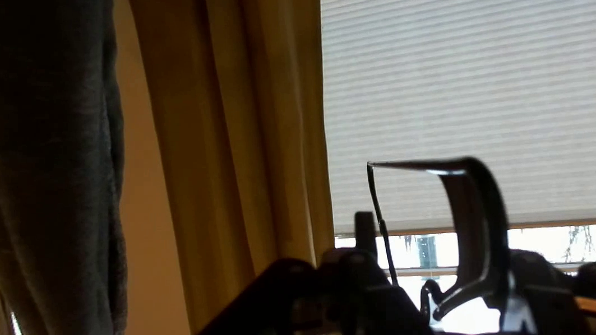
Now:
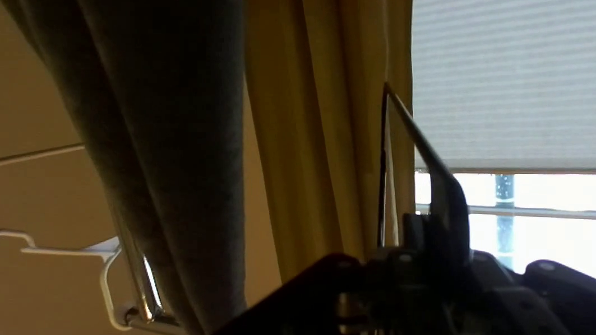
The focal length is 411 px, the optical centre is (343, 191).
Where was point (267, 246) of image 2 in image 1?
[181, 329]
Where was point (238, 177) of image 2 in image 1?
[94, 149]
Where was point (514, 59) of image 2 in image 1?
[417, 129]
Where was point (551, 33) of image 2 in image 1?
[445, 107]
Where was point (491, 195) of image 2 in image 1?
[415, 256]
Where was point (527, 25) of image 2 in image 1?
[424, 100]
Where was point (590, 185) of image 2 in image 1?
hidden
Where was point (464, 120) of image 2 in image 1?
[378, 186]
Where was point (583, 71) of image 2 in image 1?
[475, 139]
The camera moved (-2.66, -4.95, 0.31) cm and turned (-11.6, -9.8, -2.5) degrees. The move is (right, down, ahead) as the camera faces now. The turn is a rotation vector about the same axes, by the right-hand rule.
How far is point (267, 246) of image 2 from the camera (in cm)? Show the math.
In image 1: (181, 329)
Lens distortion: small
With the camera's turn undone = (181, 329) rotated by (11.6, 9.8, 2.5) degrees = (259, 232)
Disparity in y = 232 - 246 = -14 px
Pixels from centre = 232 - 191 = 41 px
Depth = (focal length * move down - pixels from centre * move ahead) / disparity = (411 * (-4.95) - 41 * 0.31) / (-14) = (-2034.45 - 12.71) / (-14) = -2047.16 / (-14) = 146.2 cm
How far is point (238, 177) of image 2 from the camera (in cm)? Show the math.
In image 1: (94, 149)
Lens distortion: small
With the camera's turn undone = (94, 149) rotated by (11.6, 9.8, 2.5) degrees = (177, 60)
Disparity in y = 60 - 177 = -117 px
Pixels from centre = 60 - 191 = -131 px
Depth = (focal length * move down - pixels from centre * move ahead) / disparity = (411 * (-4.95) - (-131) * 0.31) / (-117) = (-2034.45 - (-40.61)) / (-117) = -1993.84 / (-117) = 17.0 cm
